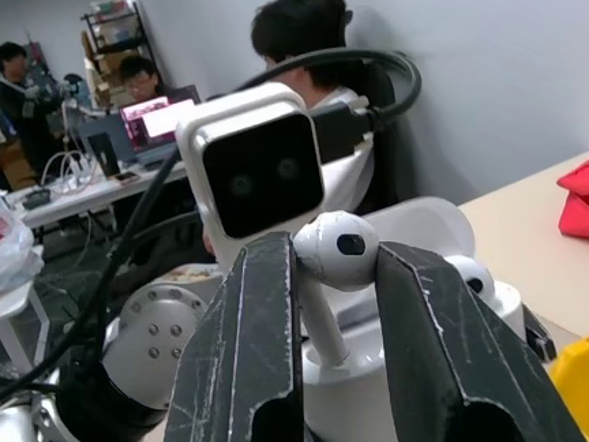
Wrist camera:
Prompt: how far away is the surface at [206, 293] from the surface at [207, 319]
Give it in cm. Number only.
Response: 19.4

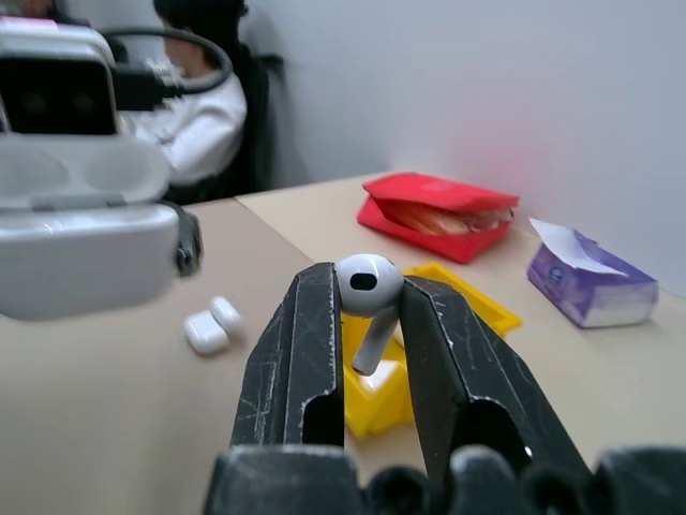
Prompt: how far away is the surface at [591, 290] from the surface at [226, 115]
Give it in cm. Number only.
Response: 89.3

